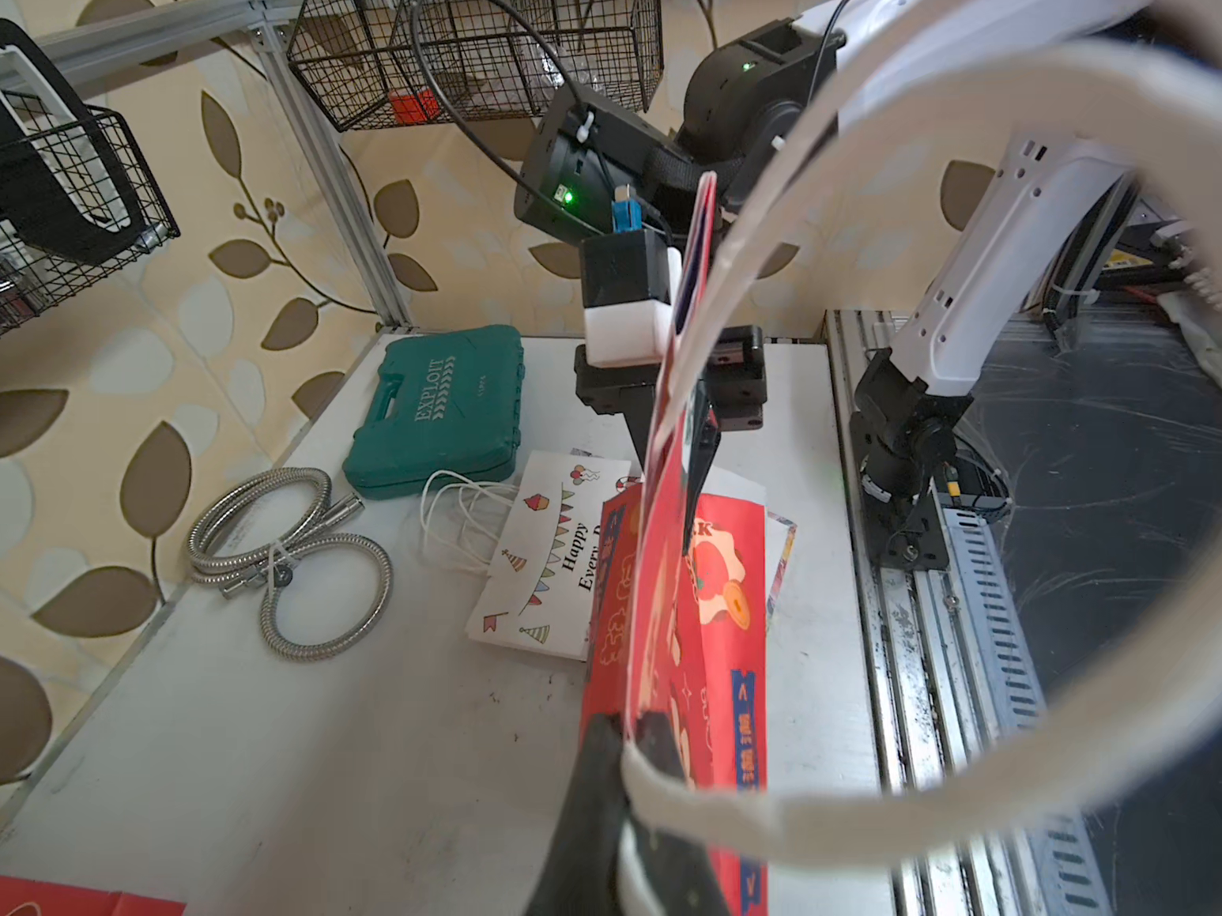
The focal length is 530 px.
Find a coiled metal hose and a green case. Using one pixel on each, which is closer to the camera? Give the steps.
Coiled metal hose: at (232, 571), depth ≈ 55.6 cm
Green case: at (443, 416), depth ≈ 63.2 cm
Depths: 55.6 < 63.2
Closer to the camera: coiled metal hose
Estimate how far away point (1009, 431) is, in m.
0.600
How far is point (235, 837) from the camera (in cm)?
41.4
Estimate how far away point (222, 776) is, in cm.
44.5
